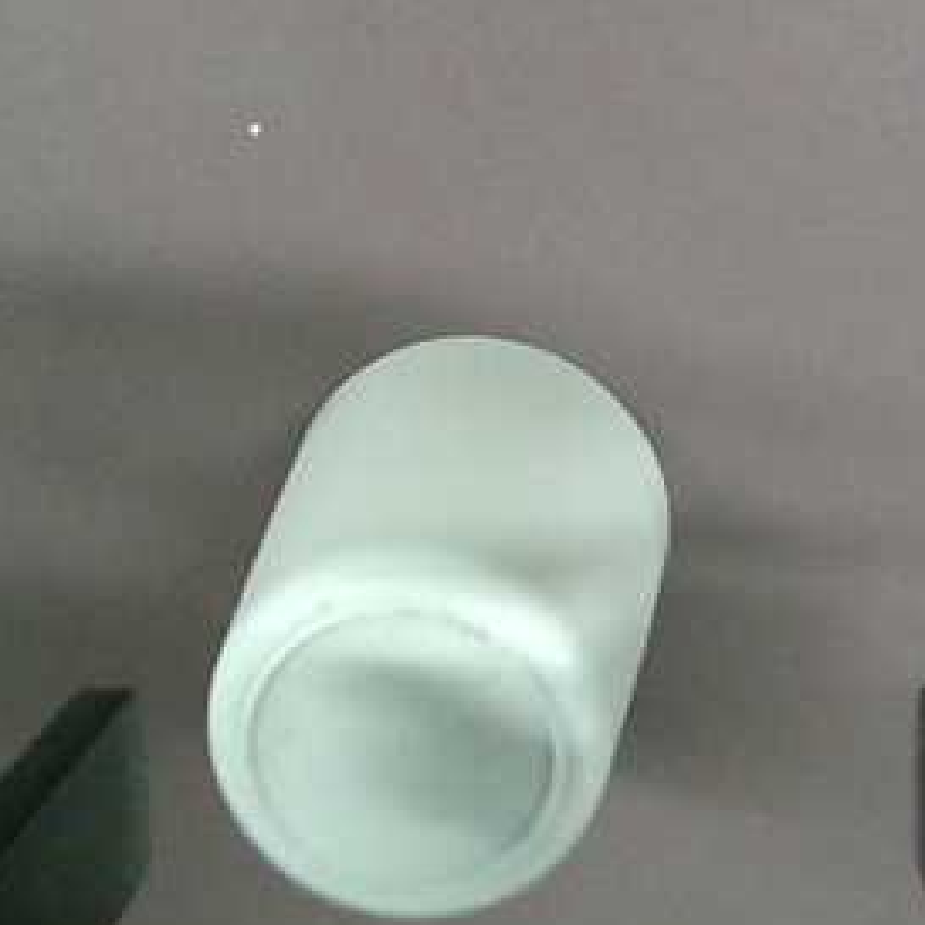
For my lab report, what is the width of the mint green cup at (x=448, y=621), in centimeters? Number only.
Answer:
6
